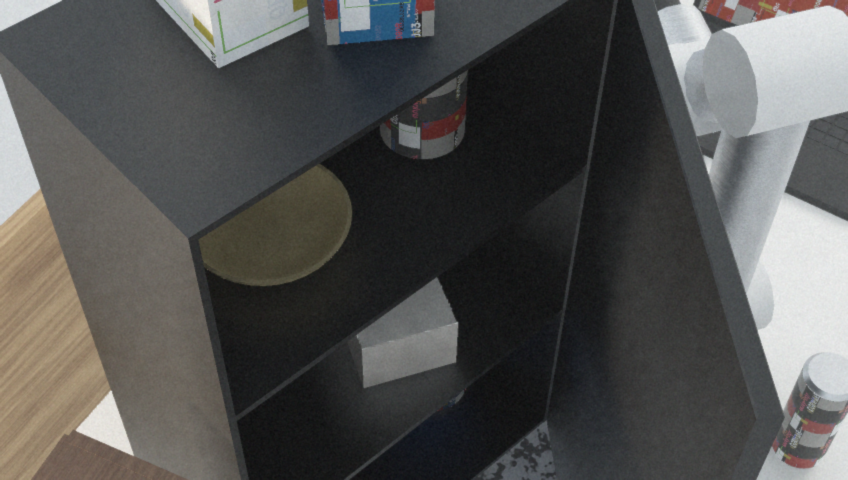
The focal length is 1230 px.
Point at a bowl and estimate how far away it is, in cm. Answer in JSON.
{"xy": [282, 232], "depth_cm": 88.8}
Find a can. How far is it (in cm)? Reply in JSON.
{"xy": [813, 411], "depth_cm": 112.5}
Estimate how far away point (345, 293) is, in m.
0.859
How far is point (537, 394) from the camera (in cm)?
121.1
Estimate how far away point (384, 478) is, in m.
1.186
